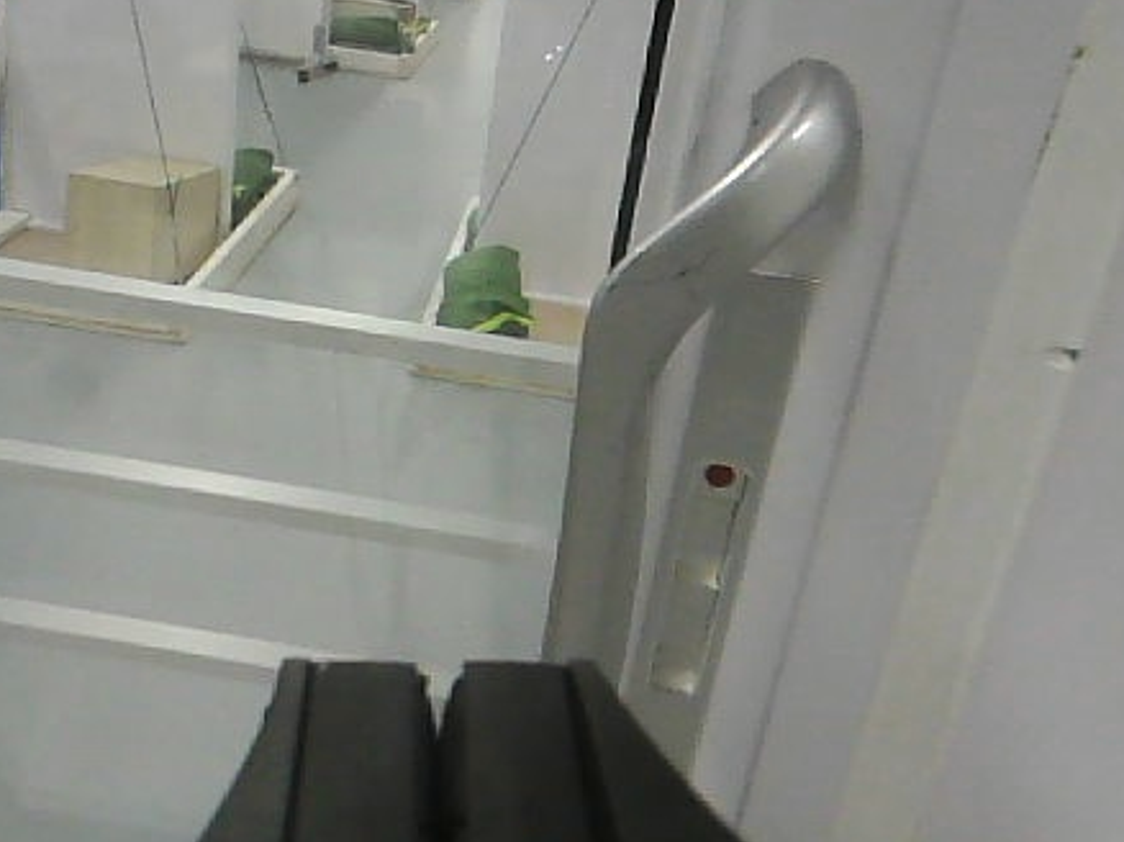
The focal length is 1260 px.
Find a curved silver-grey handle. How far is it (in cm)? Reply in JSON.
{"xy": [671, 283], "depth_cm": 34.9}
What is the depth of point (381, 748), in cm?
9.9
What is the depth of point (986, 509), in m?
0.366
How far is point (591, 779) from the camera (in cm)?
9.6
